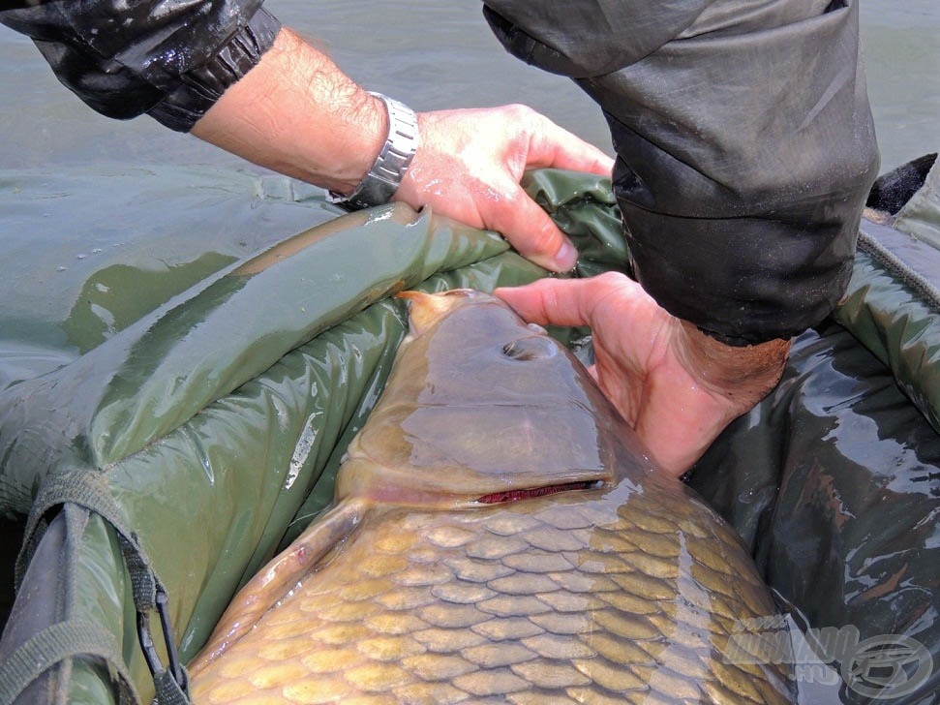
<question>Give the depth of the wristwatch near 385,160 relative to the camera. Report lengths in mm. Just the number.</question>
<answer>891</answer>
